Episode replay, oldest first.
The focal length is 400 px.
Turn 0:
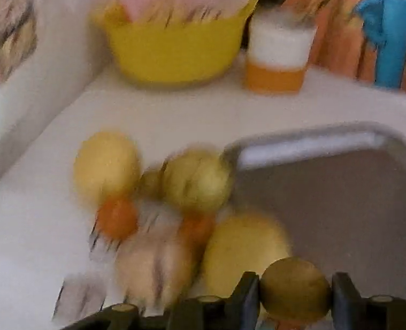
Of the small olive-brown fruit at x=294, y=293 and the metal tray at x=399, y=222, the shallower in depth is the small olive-brown fruit.
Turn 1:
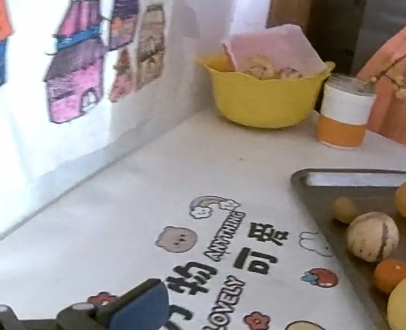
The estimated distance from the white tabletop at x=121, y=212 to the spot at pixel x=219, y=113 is 35.0 centimetres.
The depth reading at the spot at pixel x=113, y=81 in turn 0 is 51.4 centimetres.
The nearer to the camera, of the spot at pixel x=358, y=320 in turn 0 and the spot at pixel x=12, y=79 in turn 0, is the spot at pixel x=358, y=320 in turn 0.
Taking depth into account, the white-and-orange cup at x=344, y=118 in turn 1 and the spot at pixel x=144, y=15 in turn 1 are 32.9 centimetres apart.
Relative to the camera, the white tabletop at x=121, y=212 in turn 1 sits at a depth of 37.1 centimetres.
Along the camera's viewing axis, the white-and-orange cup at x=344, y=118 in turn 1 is 56.6 centimetres out.
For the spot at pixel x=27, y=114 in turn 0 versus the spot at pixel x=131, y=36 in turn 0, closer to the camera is the spot at pixel x=27, y=114 in turn 0.
